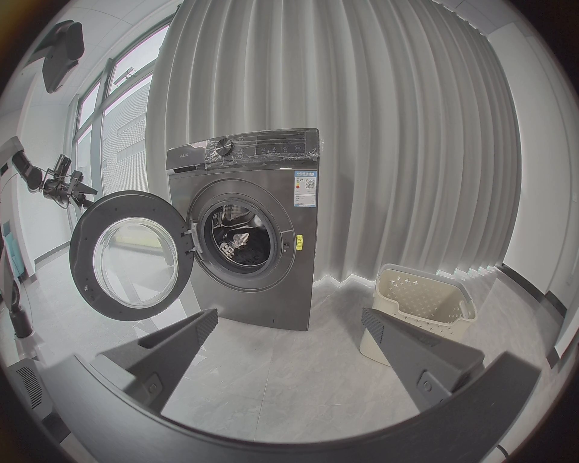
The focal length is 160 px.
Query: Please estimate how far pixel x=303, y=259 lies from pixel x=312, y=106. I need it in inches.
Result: Roughly 32.7 inches.
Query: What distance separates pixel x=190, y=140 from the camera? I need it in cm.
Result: Roughly 80.6 centimeters.
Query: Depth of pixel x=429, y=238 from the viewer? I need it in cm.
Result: Roughly 86.9 centimeters.
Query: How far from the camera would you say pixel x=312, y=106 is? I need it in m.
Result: Roughly 0.735 meters.
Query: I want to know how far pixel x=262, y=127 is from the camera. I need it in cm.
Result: Roughly 82.2 centimeters.
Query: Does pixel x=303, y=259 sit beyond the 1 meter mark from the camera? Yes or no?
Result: No.
